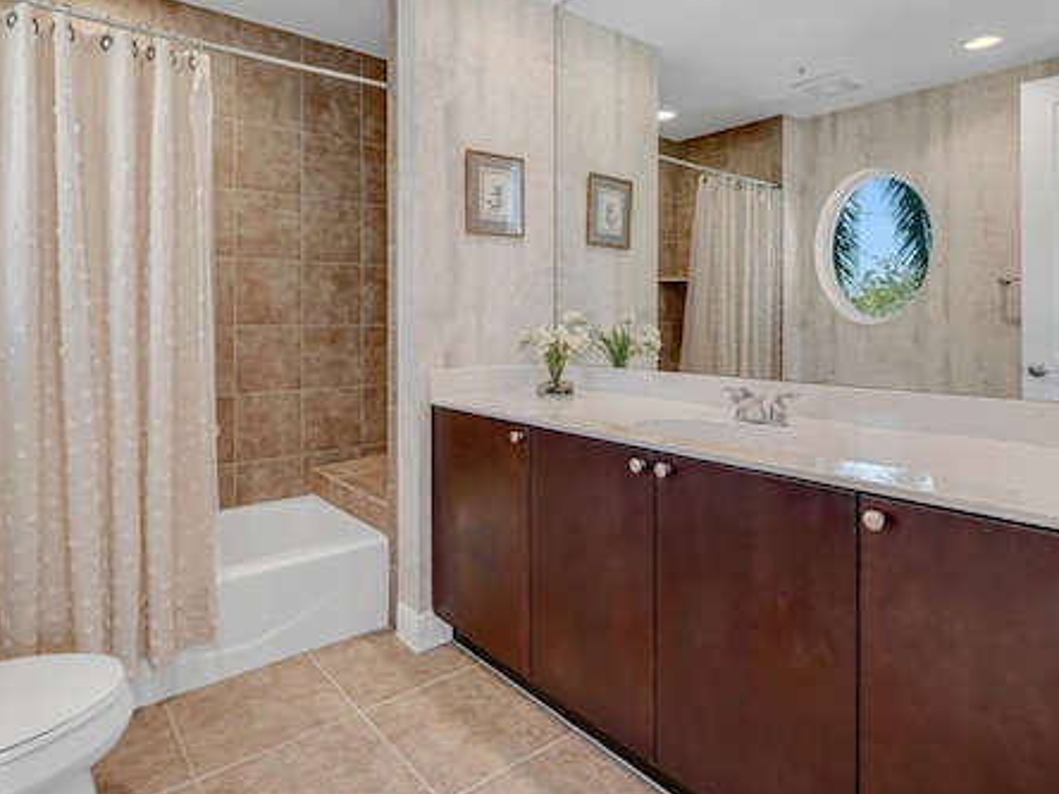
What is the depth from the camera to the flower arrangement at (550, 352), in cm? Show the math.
Opposite edges: (540, 326), (571, 392)
Actual span parallel to the image plane ≈ 25.6 cm
Span in the image = √((571 - 540)² + (392 - 326)²) = 73 px
Focal length ≈ 620 px
Depth = focal length × actual span / span in the image = 620 × 25.6 / 73 = 217.4 cm
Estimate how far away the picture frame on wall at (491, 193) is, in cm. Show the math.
Opposite edges: (494, 153), (494, 236)
Actual span parallel to the image plane ≈ 30.5 cm
Span in the image = 236 - 153 = 83 px
Depth = focal length × actual span / span in the image = 620 × 30.5 / 83 = 227.8 cm
